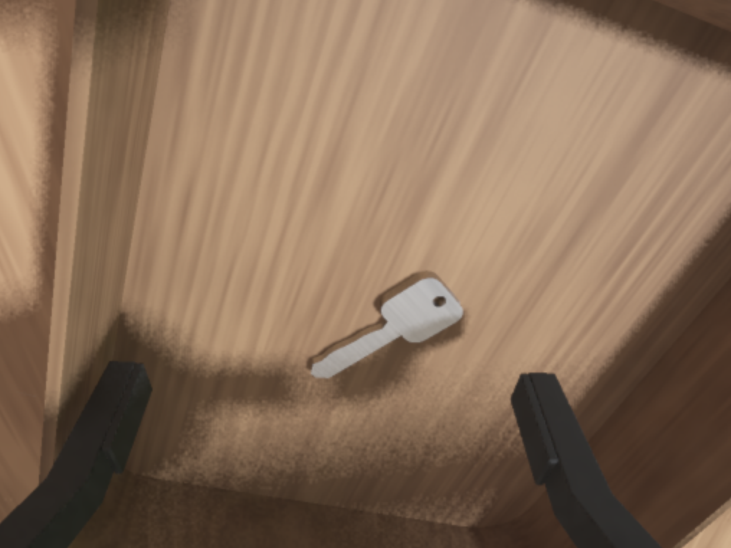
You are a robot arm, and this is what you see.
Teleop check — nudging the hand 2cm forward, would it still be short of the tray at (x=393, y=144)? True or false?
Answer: True
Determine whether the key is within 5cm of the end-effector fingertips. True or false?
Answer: True
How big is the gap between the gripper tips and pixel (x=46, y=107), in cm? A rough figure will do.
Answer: 9cm, roughly.
